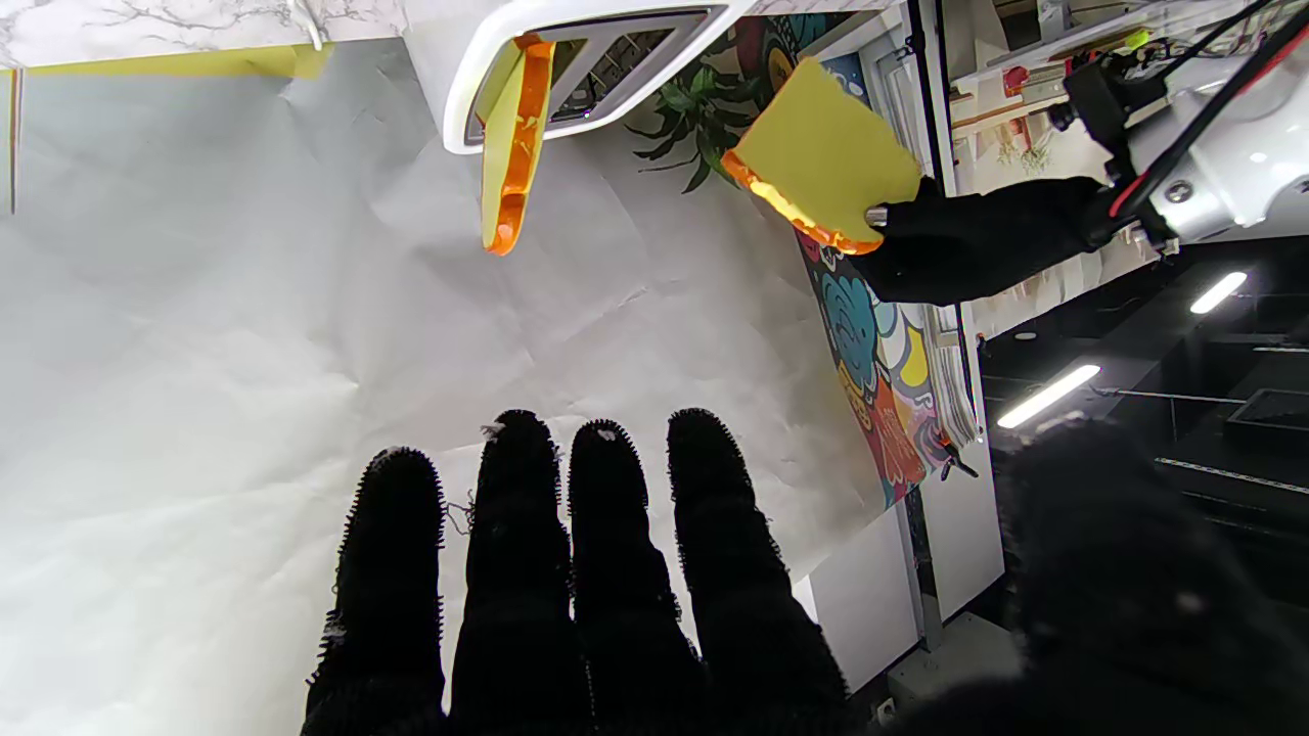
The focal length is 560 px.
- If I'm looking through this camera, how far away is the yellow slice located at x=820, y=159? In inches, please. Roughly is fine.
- ~16 in
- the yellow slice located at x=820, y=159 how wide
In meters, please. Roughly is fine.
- ~0.11 m
